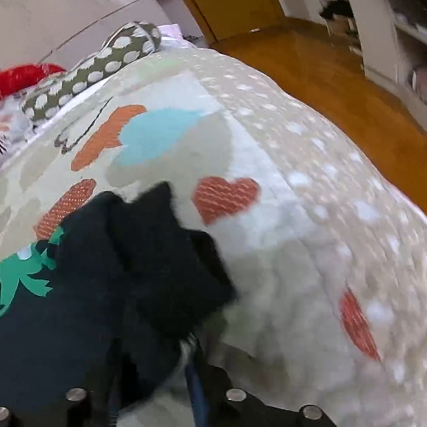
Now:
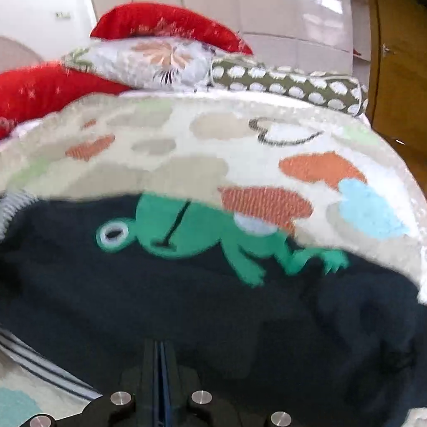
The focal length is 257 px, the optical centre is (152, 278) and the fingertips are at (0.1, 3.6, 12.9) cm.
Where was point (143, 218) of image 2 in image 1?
out of view
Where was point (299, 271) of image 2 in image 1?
[56, 265]
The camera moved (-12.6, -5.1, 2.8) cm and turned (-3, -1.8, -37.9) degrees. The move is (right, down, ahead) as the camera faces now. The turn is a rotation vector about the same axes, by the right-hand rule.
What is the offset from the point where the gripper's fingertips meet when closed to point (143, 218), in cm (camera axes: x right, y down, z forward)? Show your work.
In image 1: out of view, so can't triangulate
Depth by eye ~ 20.2 cm
Right of the camera = (x - centre x) * depth / focal length = (143 - 152) * 20.2 / 257 = -0.7 cm
Down from the camera = (y - centre y) * depth / focal length = (218 - 278) * 20.2 / 257 = -4.7 cm
Offset = (right, down, depth) - fingertips = (-0.7, -4.7, 20.2) - (0.1, 3.6, 12.9) = (-0.8, -8.3, 7.3) cm
Between the fingers? no
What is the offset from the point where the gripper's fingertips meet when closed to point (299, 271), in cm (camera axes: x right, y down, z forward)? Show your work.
In image 1: (56, 265)
Lens distortion: too large to triangulate
Depth by eye ~ 13.9 cm
Right of the camera ~ 9.0 cm
Down from the camera ~ -0.5 cm
Offset = (right, down, depth) - fingertips = (9.0, -0.5, 13.9) - (0.1, 3.6, 12.9) = (8.9, -4.1, 1.0) cm
Between the fingers? no
